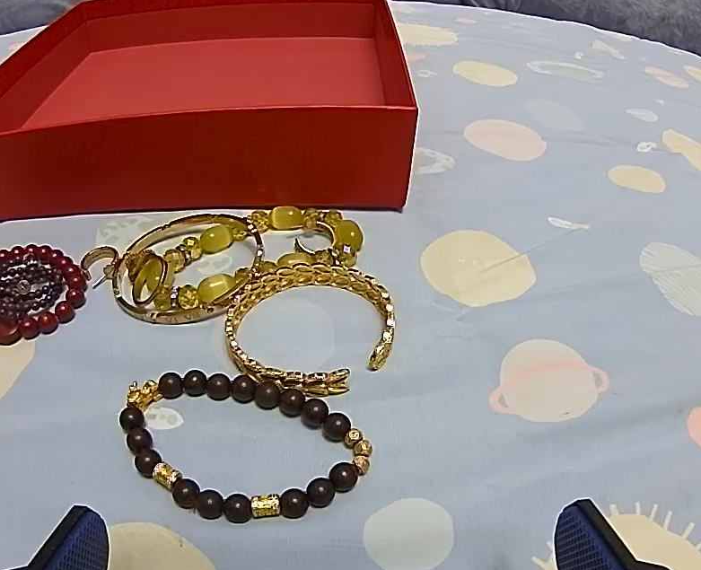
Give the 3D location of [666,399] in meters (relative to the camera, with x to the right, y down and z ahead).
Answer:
(0.115, 0.038, 0.176)

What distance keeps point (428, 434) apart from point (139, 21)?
397mm

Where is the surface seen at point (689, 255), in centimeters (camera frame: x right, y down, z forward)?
(16.7, -2.0, 23.9)

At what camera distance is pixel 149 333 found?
191 mm

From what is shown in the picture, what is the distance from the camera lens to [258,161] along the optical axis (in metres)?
0.23

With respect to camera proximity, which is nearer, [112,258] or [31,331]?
[31,331]

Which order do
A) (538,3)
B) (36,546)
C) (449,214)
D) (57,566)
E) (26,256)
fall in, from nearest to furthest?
1. (57,566)
2. (36,546)
3. (26,256)
4. (449,214)
5. (538,3)

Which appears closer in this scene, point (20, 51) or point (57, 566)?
point (57, 566)

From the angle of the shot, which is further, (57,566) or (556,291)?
(556,291)

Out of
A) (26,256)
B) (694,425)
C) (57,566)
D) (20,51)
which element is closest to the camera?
(57,566)

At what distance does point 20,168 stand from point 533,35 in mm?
449

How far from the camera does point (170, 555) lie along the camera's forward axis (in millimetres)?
132

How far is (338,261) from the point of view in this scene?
0.22m

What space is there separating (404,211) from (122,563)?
18.2 centimetres

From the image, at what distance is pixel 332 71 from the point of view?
36.1 cm

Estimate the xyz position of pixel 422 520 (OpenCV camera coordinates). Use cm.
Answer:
(2.0, 6.4, 14.3)

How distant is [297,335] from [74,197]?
5.15 inches

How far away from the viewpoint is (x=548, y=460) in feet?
0.52

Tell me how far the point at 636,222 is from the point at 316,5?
286 mm

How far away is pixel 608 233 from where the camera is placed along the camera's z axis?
9.65 inches

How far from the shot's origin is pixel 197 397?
0.562ft

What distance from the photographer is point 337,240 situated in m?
0.22

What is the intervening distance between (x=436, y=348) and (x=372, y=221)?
0.243ft
